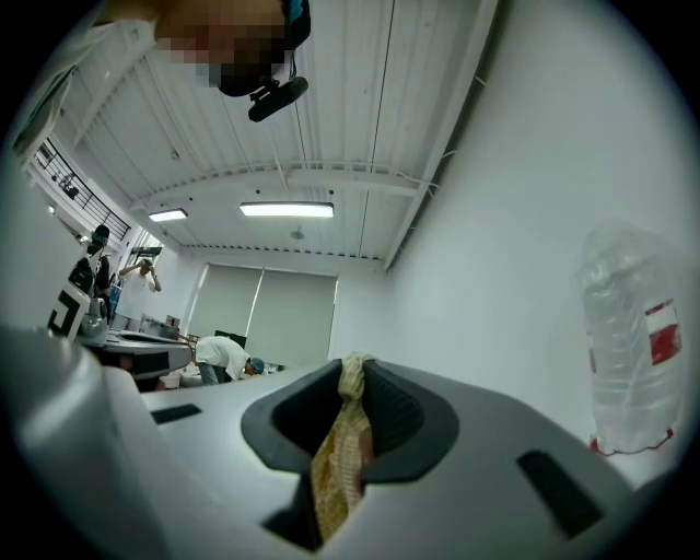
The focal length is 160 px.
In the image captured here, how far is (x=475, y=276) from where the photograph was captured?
95.7 centimetres

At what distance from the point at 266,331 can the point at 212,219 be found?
2572 mm

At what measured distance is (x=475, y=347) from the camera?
855mm

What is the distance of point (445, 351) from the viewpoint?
1179mm

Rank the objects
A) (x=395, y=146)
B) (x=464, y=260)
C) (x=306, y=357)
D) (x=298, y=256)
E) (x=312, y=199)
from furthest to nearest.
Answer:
1. (x=298, y=256)
2. (x=306, y=357)
3. (x=312, y=199)
4. (x=395, y=146)
5. (x=464, y=260)

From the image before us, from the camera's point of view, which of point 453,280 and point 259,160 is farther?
point 259,160

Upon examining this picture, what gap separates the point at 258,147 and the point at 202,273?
4.000 metres

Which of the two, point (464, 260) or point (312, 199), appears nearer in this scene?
point (464, 260)

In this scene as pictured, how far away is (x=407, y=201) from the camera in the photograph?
204.1 cm

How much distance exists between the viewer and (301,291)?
11.671 feet

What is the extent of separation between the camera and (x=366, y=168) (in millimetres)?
1667

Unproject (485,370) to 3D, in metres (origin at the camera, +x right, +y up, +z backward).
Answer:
(0.757, -0.518, -0.724)

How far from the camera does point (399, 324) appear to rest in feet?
8.296

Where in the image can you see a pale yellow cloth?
[336, 459]

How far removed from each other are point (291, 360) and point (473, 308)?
10.766 feet

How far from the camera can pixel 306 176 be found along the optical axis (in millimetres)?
1671

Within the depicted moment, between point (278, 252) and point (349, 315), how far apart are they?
2.195 meters

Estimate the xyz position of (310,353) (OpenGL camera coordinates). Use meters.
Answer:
(-0.851, -1.500, -3.123)
